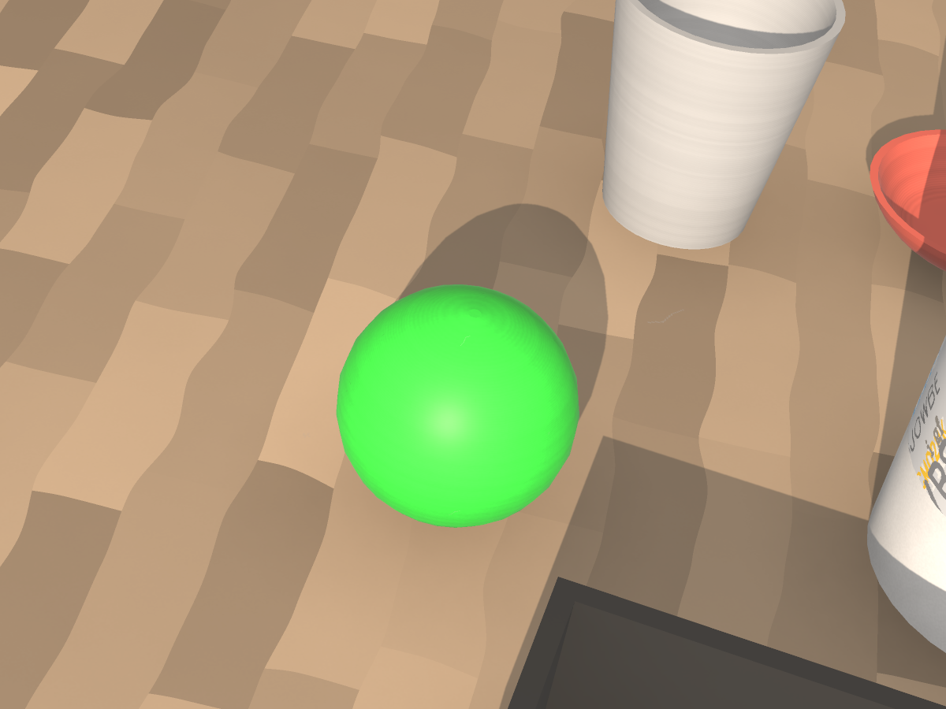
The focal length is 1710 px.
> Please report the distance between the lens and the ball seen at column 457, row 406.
approximately 436mm
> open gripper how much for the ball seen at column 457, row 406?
approximately 65mm
